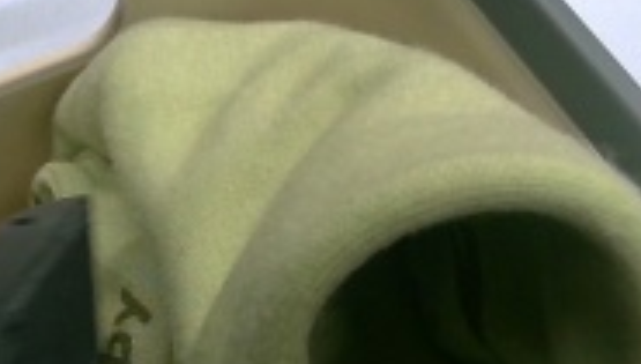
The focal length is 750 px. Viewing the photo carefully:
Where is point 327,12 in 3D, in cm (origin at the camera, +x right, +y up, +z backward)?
(0.1, 3.5, -16.1)

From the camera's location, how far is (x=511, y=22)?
127mm

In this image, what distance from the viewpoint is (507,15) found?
127mm

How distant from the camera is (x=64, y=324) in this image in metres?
0.082

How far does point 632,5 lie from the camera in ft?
0.838

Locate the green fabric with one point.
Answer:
[403,324]

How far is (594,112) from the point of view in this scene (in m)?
0.117

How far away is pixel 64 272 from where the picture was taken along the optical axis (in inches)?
3.25

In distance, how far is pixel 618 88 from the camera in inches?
4.50

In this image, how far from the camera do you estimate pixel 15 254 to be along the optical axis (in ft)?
0.269
